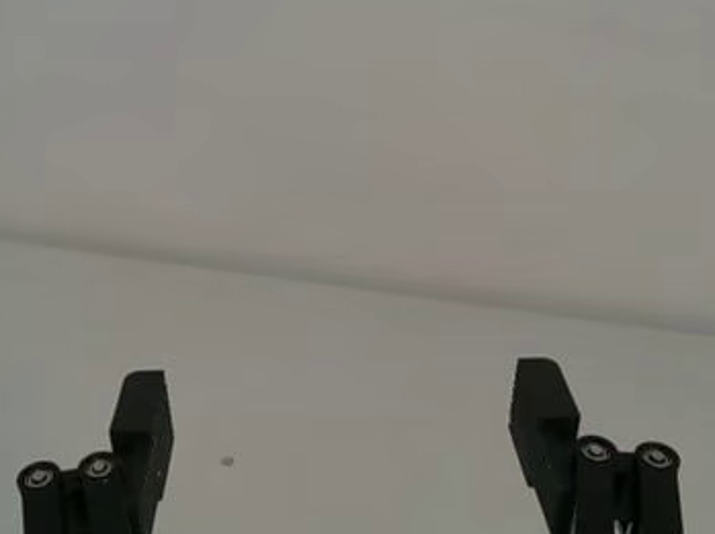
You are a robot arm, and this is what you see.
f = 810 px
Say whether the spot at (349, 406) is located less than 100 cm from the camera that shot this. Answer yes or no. Yes
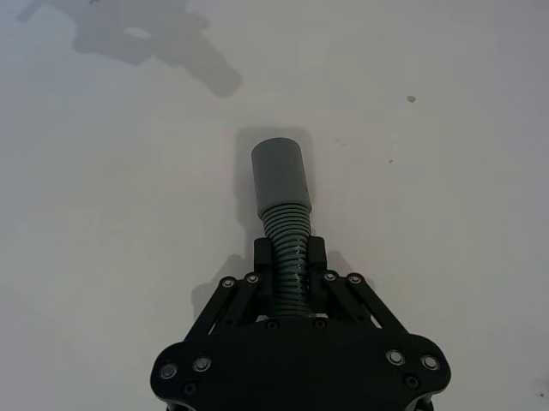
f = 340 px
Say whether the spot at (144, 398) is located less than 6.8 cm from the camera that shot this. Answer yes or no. No
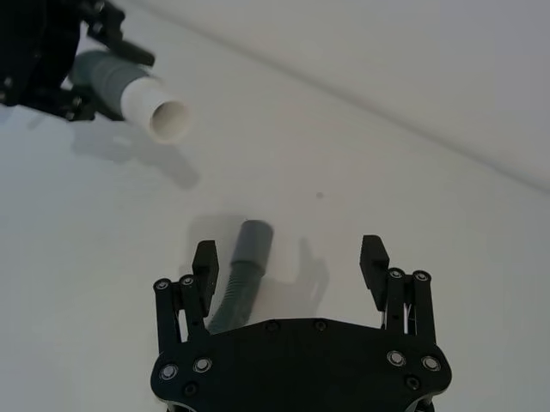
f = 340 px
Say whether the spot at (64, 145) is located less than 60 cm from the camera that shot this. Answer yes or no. Yes
